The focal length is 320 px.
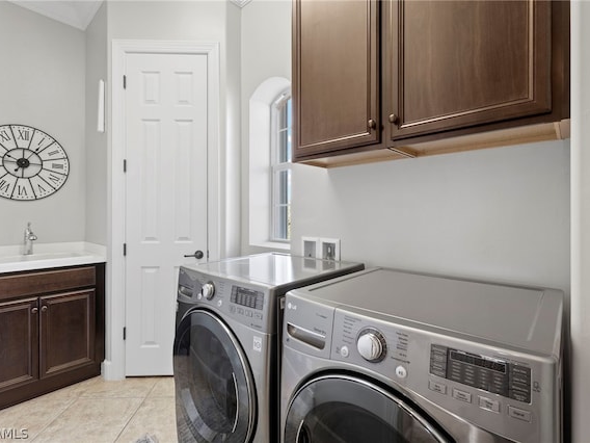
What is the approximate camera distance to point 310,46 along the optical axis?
4.66 ft

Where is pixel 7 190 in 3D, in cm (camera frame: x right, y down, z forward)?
(-235, -25, 252)

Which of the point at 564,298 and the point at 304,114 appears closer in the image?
the point at 564,298

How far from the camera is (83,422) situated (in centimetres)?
189

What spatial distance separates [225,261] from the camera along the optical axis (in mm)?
1670

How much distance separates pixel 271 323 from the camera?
1082 mm

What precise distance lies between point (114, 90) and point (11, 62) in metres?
1.01

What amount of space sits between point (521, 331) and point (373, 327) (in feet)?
1.08

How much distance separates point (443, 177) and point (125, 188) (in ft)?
7.19

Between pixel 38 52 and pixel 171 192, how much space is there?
1757mm

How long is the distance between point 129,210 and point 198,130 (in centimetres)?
82

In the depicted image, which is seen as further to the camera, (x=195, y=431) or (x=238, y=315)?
(x=195, y=431)

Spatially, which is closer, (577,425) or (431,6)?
(577,425)

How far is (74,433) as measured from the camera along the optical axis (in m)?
1.80

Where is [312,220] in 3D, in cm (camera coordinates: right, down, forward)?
(10, 0, 192)

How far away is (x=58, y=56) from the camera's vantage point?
275 cm

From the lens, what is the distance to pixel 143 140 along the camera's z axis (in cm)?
242

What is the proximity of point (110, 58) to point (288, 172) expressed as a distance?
161cm

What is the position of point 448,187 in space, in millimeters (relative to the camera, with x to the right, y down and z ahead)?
(660, -146, 1387)

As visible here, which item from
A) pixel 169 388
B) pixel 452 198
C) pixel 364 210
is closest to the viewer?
pixel 452 198

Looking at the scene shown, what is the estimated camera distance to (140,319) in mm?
2418

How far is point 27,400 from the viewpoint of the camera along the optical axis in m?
2.09

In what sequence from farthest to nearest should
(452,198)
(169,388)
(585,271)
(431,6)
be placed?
(169,388)
(452,198)
(431,6)
(585,271)
